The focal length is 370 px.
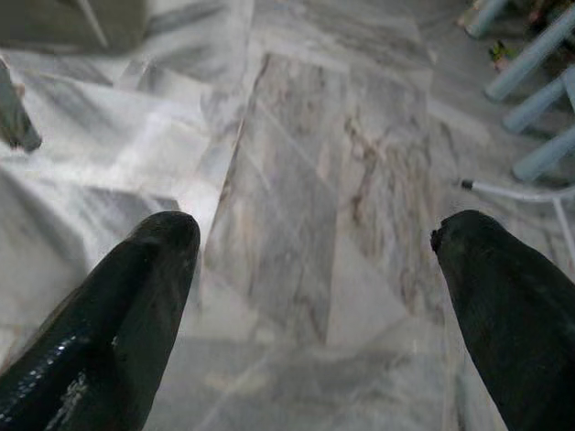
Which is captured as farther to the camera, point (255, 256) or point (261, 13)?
point (261, 13)

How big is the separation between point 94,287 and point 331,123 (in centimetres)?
115.2

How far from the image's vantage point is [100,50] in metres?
1.048

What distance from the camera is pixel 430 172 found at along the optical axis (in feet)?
3.874

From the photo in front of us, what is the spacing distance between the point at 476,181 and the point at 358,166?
430 millimetres

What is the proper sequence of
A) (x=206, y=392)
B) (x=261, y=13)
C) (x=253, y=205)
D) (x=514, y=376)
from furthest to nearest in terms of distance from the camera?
1. (x=261, y=13)
2. (x=253, y=205)
3. (x=206, y=392)
4. (x=514, y=376)

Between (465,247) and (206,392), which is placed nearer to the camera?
(465,247)

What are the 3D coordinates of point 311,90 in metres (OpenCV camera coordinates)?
(0.079, -0.411, 1.214)

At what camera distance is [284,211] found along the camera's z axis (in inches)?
37.87

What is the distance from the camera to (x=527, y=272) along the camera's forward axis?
7.0 cm

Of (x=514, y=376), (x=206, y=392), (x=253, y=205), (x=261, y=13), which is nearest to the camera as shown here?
(x=514, y=376)

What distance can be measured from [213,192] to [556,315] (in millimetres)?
904

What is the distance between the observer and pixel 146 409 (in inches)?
2.94

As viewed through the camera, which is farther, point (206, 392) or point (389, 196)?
point (389, 196)

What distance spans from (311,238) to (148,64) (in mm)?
693

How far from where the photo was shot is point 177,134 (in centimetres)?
98.6

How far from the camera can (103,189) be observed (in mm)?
862

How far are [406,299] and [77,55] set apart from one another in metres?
1.100

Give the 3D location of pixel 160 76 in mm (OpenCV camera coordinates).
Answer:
(-366, -401, 1065)

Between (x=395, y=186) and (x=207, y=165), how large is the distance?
1.815ft

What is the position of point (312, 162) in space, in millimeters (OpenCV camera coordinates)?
(71, -152, 1066)

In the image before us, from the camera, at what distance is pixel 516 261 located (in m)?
0.073

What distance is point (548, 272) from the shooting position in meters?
0.069
